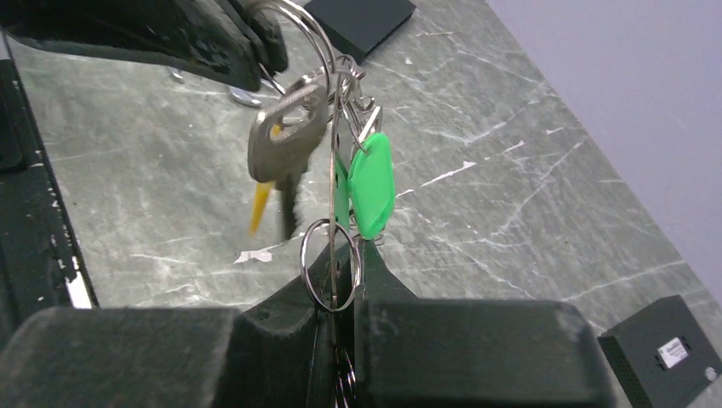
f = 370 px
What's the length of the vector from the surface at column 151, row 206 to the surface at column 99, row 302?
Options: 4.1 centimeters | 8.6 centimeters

8.6 centimeters

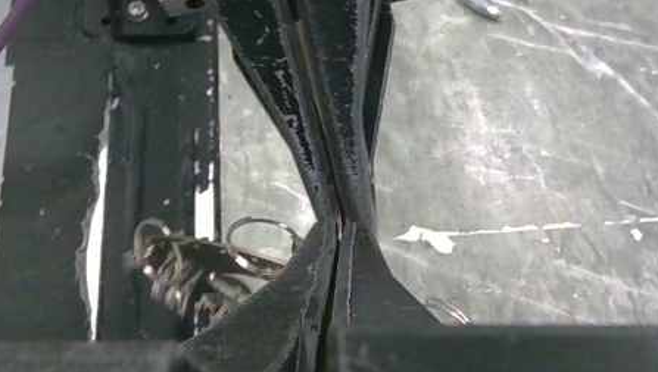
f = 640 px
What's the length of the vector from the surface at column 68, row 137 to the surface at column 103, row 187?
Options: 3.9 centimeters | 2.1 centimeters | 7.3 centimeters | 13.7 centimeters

3.9 centimeters

